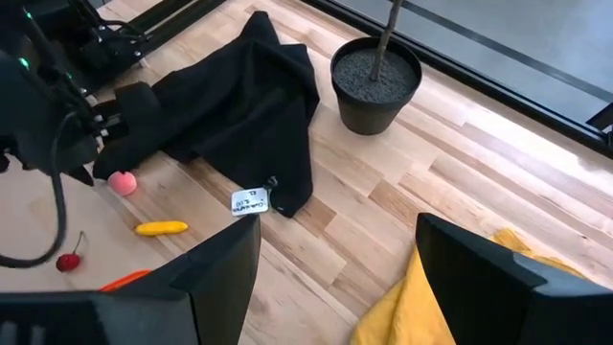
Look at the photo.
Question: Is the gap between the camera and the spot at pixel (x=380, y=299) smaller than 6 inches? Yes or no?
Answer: no

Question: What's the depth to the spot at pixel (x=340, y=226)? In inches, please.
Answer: 16.3 inches

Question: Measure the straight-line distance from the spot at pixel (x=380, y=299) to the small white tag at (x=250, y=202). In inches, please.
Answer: 8.2 inches

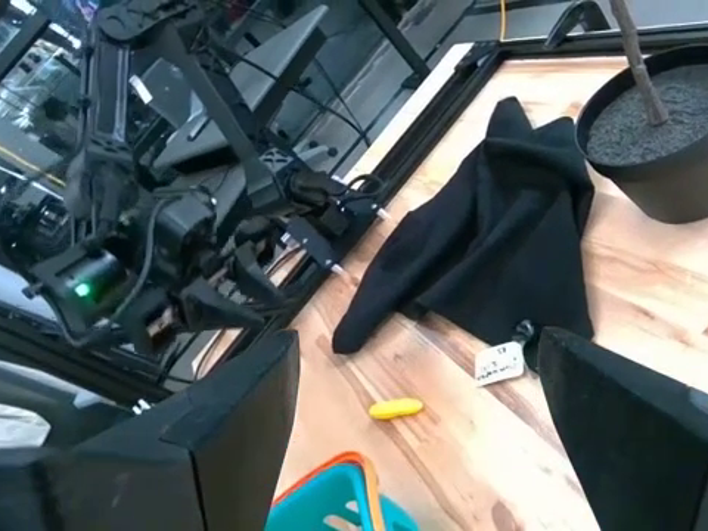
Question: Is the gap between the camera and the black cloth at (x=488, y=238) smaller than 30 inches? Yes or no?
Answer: yes

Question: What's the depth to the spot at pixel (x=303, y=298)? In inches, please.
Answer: 29.0 inches

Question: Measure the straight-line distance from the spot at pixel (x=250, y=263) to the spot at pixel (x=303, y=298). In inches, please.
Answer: 9.5 inches

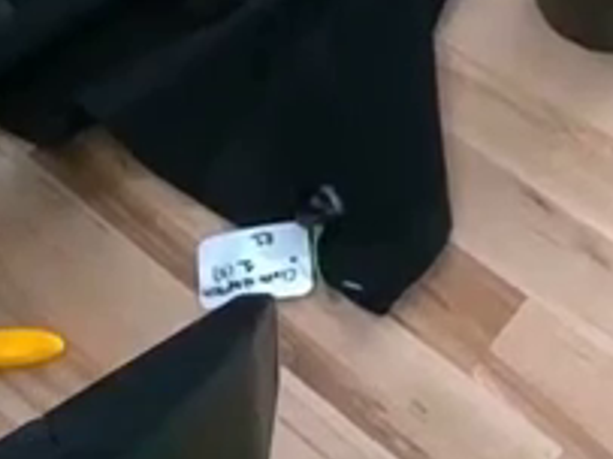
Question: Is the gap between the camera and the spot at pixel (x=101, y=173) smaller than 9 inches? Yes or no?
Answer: no

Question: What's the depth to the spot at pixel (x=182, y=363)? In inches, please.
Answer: 3.5 inches

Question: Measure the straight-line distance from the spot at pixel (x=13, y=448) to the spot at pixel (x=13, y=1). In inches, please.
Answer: 18.2 inches

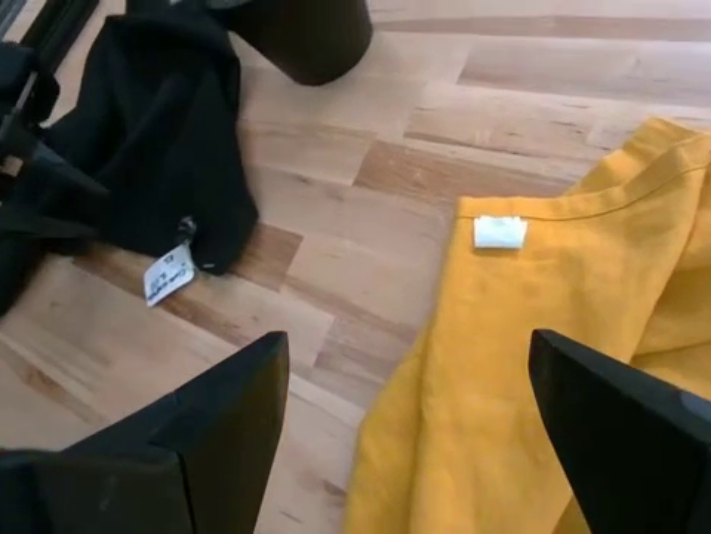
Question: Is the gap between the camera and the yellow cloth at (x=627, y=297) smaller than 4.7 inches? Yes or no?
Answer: no

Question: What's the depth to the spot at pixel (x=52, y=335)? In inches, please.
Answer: 16.4 inches

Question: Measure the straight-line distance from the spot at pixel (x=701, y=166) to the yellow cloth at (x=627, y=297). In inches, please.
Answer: 2.8 inches

